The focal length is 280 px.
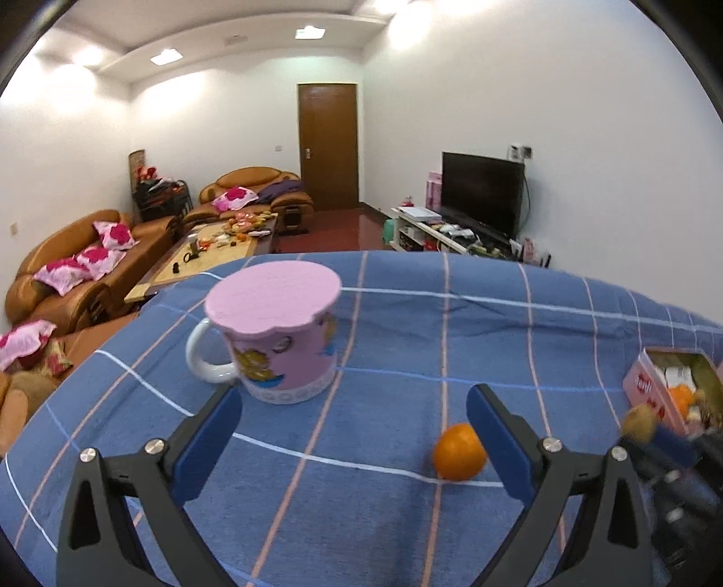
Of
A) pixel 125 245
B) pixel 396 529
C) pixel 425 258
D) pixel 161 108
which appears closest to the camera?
pixel 396 529

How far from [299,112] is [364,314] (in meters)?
4.156

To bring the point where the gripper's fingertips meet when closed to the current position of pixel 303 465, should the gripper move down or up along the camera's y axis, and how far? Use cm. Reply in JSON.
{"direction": "down", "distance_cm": 6.6}

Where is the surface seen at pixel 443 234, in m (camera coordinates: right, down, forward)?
(0.577, -0.477, 1.666)

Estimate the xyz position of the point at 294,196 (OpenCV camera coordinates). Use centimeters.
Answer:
(-67.1, -127.6, 291.6)

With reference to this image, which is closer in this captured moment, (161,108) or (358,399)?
(358,399)

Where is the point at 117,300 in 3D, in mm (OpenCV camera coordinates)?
(-1649, -62, 1412)

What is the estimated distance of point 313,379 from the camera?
0.201m

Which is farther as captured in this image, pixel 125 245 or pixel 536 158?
pixel 125 245

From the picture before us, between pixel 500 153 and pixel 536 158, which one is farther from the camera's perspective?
pixel 500 153

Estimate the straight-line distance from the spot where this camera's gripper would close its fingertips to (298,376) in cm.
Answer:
7.2

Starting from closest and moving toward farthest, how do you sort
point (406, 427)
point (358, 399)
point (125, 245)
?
point (406, 427)
point (358, 399)
point (125, 245)

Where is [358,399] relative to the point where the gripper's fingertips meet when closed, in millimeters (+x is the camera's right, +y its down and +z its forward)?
(4, 36, 77)

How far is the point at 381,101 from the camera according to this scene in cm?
279.0

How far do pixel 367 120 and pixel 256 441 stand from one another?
4.286 m

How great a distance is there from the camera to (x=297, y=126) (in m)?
3.314

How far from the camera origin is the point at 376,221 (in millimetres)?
3610

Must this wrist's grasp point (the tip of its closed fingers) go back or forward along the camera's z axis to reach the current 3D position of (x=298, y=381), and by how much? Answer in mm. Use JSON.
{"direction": "forward", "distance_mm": 62}

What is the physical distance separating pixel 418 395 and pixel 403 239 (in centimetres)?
216.8

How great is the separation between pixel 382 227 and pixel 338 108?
2041 mm

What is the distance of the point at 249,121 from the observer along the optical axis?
120.17 inches

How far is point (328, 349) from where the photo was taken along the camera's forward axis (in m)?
0.201

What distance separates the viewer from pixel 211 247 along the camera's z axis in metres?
1.537

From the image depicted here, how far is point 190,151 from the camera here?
2.977 meters

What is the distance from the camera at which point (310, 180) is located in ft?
12.409

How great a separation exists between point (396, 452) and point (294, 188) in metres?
3.424

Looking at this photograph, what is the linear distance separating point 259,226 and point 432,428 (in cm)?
189.8
